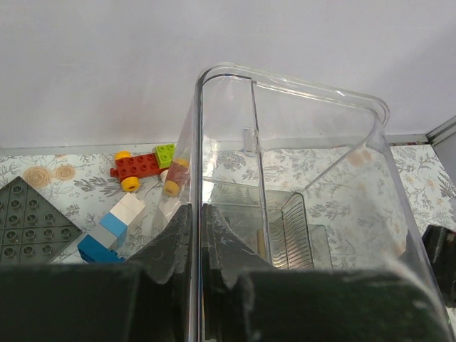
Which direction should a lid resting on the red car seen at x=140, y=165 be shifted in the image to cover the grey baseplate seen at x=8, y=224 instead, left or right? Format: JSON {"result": "left"}
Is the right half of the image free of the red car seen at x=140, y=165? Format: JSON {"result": "yes"}
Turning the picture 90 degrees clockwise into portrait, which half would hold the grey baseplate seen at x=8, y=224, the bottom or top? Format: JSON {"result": "top"}
